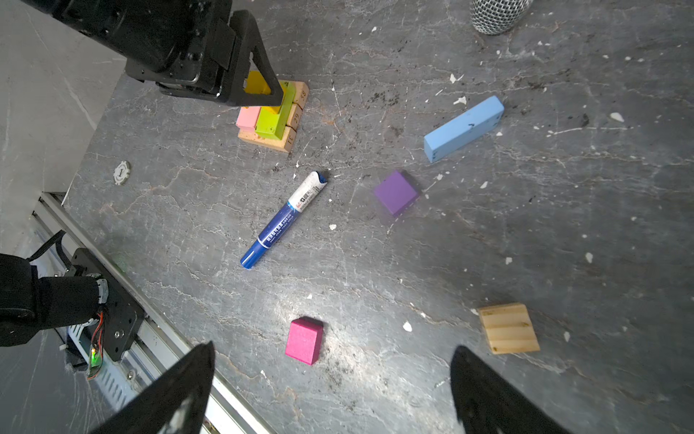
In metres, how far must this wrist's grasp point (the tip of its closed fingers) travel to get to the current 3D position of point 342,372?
0.158

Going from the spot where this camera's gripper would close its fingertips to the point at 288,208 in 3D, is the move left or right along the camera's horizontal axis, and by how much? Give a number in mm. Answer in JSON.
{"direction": "left", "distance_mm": 46}

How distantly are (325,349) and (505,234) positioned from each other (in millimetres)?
188

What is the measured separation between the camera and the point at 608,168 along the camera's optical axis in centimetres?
18.4

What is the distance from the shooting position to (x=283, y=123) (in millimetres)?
278

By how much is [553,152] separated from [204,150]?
396 mm

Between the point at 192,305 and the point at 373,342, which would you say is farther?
the point at 192,305

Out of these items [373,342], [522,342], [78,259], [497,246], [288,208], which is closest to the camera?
[522,342]

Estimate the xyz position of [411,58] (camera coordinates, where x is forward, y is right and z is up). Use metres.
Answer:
(0.257, 0.083, 0.158)

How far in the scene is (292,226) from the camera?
0.896ft

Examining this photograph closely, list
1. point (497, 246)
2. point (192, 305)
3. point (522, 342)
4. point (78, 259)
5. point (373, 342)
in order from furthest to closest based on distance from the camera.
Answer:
point (78, 259) > point (192, 305) > point (373, 342) > point (497, 246) > point (522, 342)

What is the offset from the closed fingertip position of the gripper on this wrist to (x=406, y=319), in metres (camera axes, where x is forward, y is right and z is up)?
(0.121, 0.066, -0.034)

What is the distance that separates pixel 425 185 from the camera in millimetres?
230

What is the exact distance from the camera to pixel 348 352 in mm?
228

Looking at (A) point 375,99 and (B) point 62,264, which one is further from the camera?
(B) point 62,264

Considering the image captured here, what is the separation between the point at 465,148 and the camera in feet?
0.730

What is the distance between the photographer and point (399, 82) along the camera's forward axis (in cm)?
25.7

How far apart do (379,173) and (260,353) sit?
0.220 m

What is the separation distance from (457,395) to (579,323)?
15.6cm

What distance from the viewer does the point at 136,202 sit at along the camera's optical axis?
383mm

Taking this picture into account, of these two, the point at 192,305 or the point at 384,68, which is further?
the point at 192,305

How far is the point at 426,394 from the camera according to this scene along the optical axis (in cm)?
20.0

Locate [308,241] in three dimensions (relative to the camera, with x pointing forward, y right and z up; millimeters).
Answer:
(263, -27, -24)

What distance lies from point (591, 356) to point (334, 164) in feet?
0.827

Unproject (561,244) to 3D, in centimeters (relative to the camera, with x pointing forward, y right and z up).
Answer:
(18.5, 17.6, -1.9)

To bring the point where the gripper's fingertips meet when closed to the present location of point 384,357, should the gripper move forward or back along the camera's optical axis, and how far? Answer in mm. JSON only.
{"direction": "forward", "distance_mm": 122}

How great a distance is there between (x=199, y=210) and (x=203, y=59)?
0.209 m
